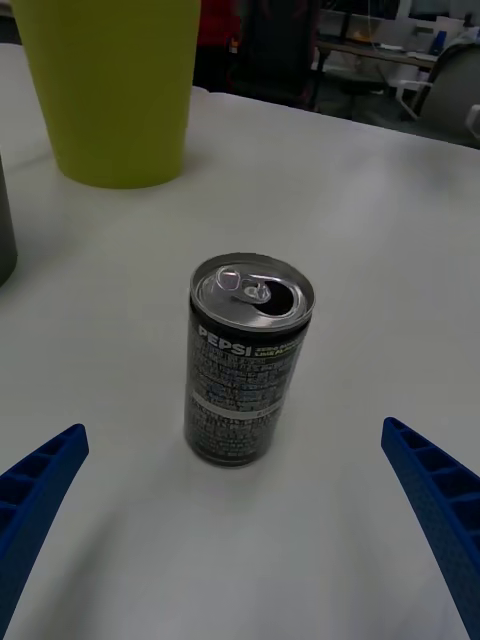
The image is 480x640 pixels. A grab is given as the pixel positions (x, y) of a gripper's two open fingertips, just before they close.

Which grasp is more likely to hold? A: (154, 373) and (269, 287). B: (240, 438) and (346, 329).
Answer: A

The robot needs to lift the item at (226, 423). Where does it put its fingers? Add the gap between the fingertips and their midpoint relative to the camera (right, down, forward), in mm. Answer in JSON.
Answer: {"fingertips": [[164, 325], [324, 351]], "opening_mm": 75, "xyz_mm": [3, 8, 183]}

